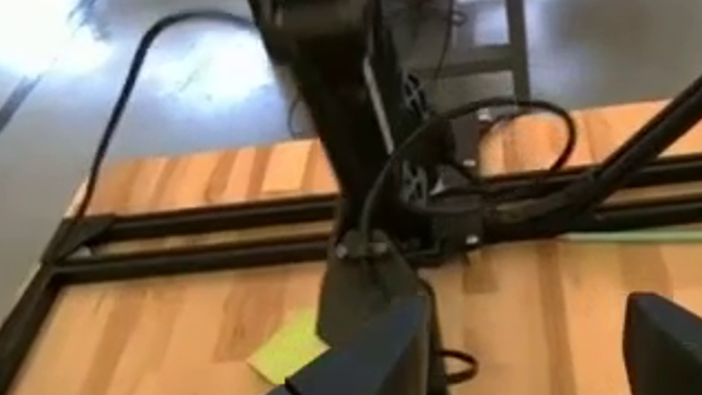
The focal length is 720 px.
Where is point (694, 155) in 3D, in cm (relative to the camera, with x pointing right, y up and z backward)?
(32.9, 4.1, -64.5)

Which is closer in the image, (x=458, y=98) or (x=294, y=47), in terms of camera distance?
(x=294, y=47)

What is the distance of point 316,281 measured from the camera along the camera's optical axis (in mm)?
680

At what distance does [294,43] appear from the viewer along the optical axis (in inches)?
14.33

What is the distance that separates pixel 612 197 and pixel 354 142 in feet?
1.117

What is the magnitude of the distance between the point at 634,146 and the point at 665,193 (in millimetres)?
99

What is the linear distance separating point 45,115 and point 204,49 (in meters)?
0.609

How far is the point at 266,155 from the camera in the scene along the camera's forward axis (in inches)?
32.94

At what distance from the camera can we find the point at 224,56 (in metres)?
2.787

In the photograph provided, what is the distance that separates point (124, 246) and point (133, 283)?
0.162ft

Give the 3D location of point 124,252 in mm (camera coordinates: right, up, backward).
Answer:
(-221, -55, -757)

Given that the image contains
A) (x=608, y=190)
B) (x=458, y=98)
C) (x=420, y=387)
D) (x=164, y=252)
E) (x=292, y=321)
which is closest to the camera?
(x=420, y=387)

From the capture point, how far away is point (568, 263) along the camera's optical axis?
0.616m

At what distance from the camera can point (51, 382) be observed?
0.669 meters

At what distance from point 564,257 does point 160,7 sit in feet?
9.665

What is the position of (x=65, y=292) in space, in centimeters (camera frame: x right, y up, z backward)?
(-27.6, -9.4, -75.2)

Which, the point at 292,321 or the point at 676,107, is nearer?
the point at 676,107

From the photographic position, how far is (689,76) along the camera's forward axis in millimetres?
2082

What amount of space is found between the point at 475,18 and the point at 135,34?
148.0cm

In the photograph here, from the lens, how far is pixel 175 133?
2.473 meters

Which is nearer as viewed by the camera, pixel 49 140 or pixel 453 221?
pixel 453 221

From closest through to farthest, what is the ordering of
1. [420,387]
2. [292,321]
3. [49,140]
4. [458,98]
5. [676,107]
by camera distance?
[420,387]
[676,107]
[292,321]
[458,98]
[49,140]

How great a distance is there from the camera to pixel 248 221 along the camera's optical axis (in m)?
0.746
